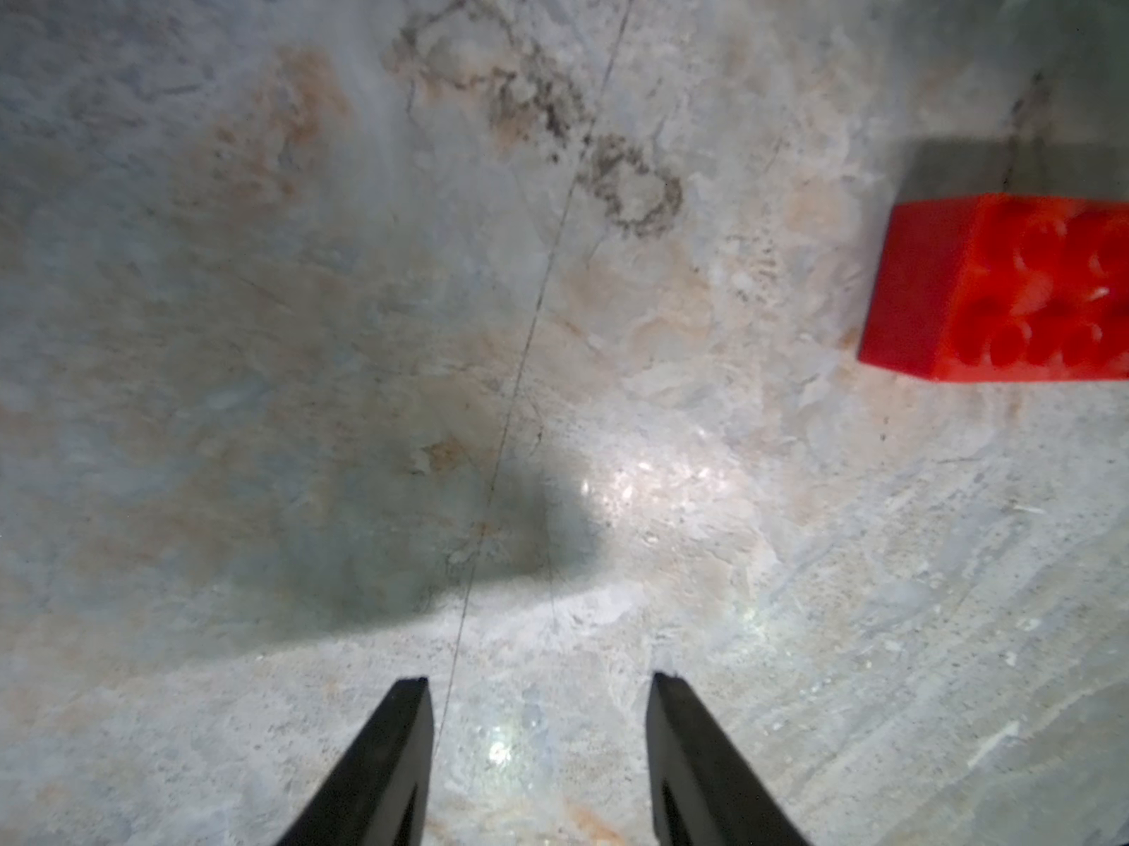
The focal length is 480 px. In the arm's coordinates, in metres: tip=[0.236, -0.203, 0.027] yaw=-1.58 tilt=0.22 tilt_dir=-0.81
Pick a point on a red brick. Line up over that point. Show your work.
Red brick: pixel (1026, 292)
Spot straight below the gripper: (522, 620)
Error right in the picture ≈ 0.096 m
Error up in the picture ≈ 0.073 m
Picture right, in the arm's axes = (cos(yaw), sin(yaw)) = (cos(-1.58), sin(-1.58)) = (-0.009, -1.000)
Picture up, in the arm's axes = (-sin(yaw), cos(yaw)) = (1.000, -0.009)
Move = error right × picture right + error up × picture up = 0.096 × (-0.009, -1.000) + 0.073 × (1.000, -0.009) = (0.072, -0.097) m
New position = tip + move = (0.236, -0.203) + (0.072, -0.097) = (0.308, -0.300) m
Distance to move = √(0.072² + (-0.097)²) = 0.121 m
Lined up already (within 0.02 m)? 0.121 ≥ 0.02, so no
